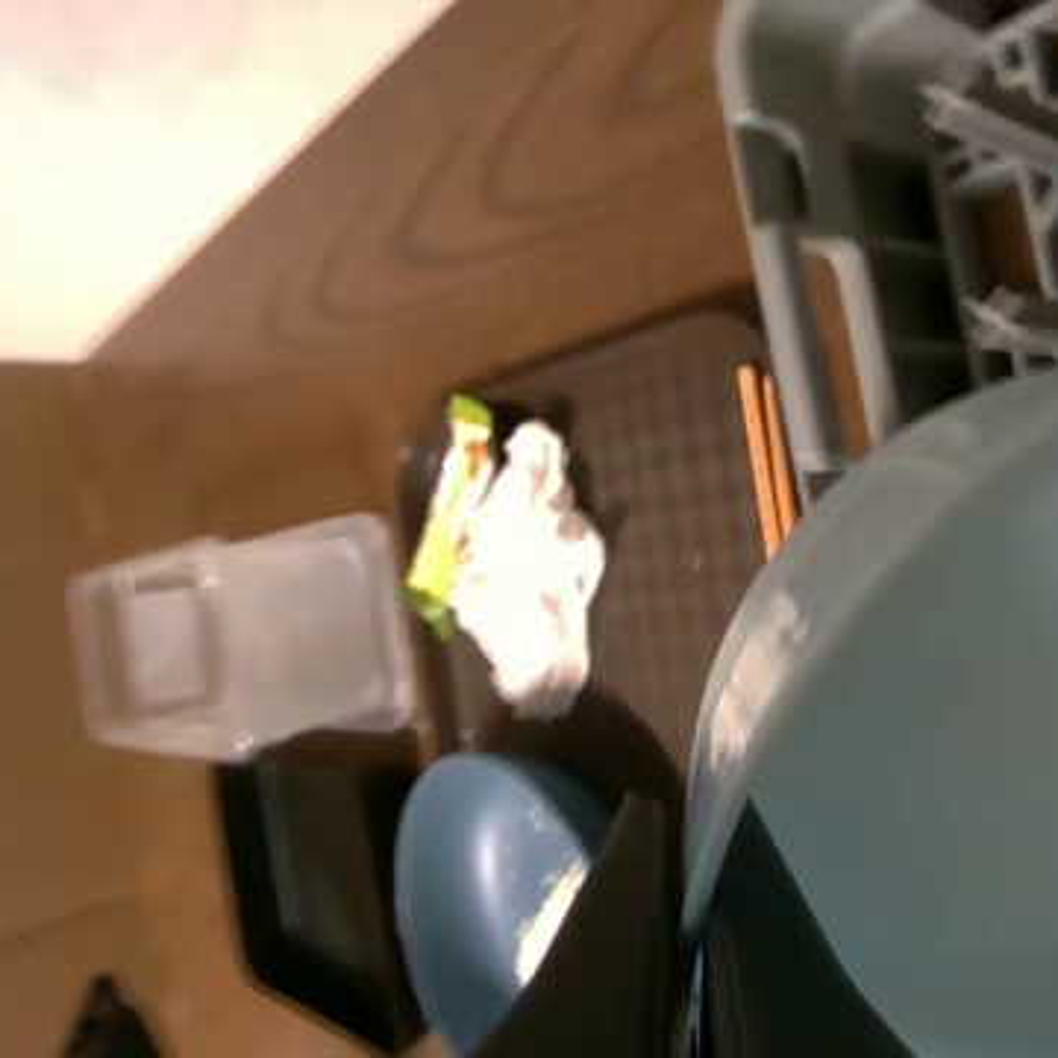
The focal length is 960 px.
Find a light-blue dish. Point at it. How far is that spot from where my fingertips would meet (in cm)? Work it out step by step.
Where the fingertips would meet: at (665, 875), depth ≈ 9.5 cm
Light-blue dish: at (504, 824), depth ≈ 53.0 cm
Ahead = object depth - fingertip depth = 53.0 - 9.5 = 43.5 cm
Right of the fingertips ≈ -9.0 cm
Down from the fingertips ≈ 13.2 cm
Total distance = √(ahead² + right² + down²) = √(43.5² + (-9.0)² + 13.2²) = 46.3 cm
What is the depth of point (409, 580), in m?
0.548
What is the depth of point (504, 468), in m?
0.477
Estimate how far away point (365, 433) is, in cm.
61.2
